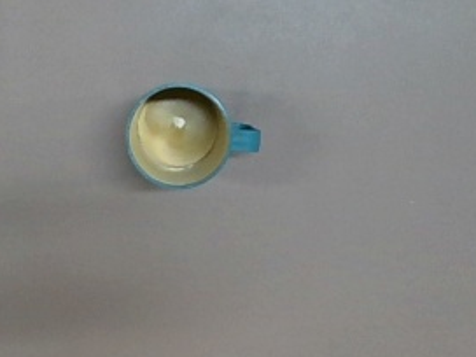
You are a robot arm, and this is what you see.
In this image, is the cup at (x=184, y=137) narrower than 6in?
yes

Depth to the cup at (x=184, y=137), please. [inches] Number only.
24.0

